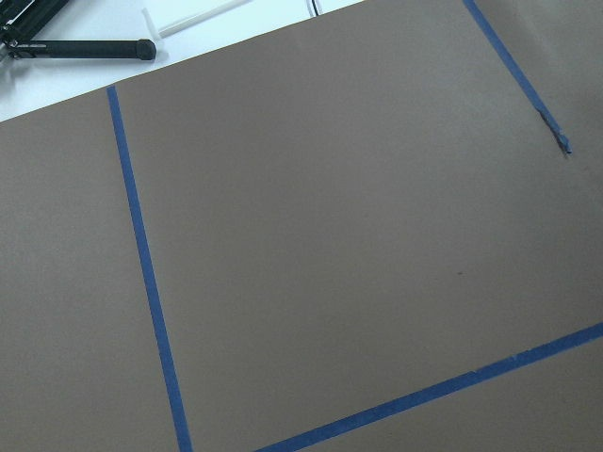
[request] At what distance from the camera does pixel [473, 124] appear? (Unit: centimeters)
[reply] 42.5 centimeters
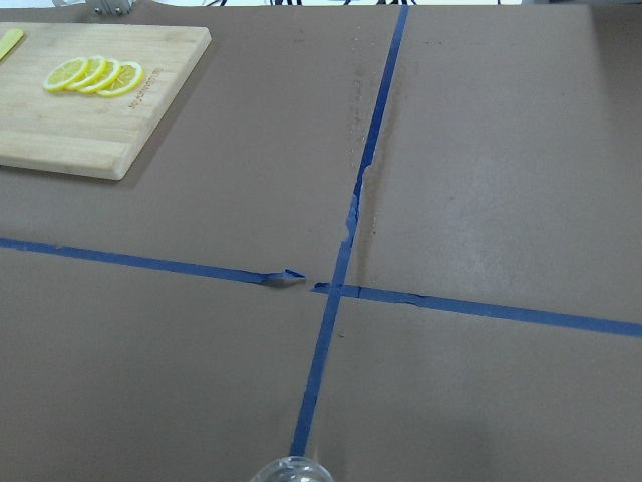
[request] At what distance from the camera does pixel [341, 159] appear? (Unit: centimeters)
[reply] 44.2 centimeters
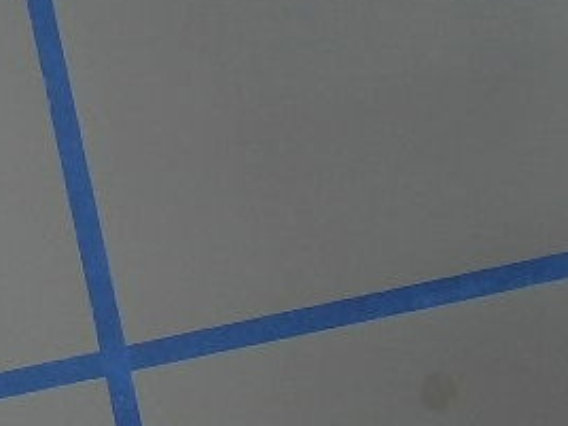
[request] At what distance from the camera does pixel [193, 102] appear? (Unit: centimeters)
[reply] 38.5 centimeters
